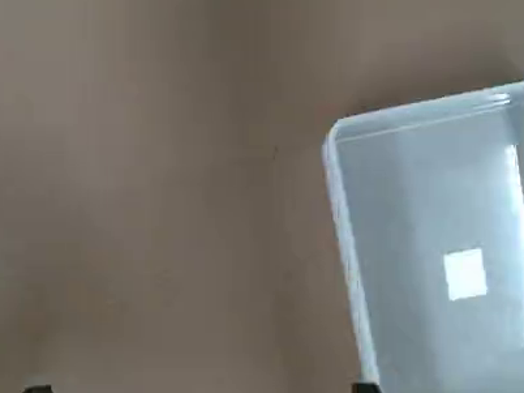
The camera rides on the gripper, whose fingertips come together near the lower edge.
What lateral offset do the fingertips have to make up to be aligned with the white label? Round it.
Right: 22 centimeters.
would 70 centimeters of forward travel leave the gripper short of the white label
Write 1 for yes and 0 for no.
0
